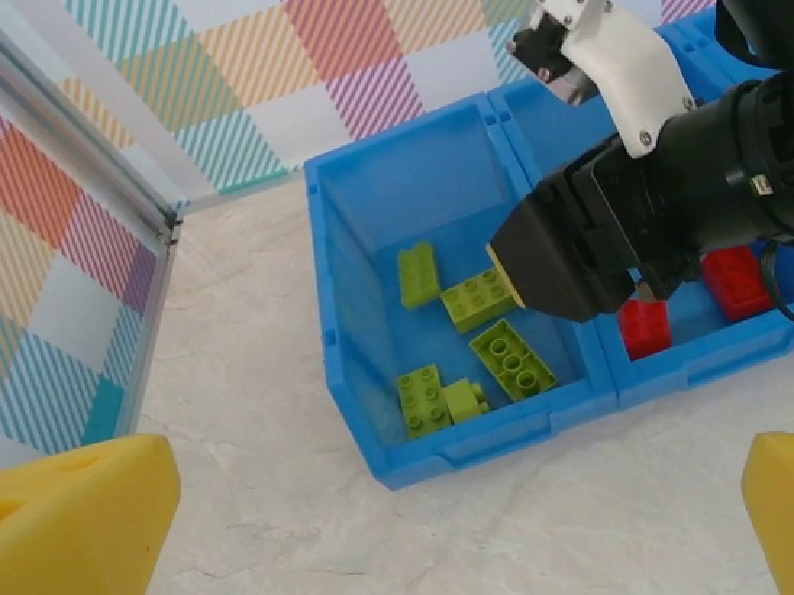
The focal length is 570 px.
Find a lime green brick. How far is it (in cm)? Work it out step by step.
Location: (420, 284)
Edge pixels: (400, 279), (436, 272)
Apparent size = √((436 − 400)² + (279 − 272)²) = 37 px
Physical size ≈ 3.2 cm
Distance = focal length × physical size / apparent size = 570 × 3.2 / 37 = 49.3 cm
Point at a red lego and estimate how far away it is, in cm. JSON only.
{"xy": [732, 269], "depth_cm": 38.8}
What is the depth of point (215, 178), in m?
0.654
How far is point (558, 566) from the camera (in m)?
0.330
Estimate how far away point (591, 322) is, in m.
0.314
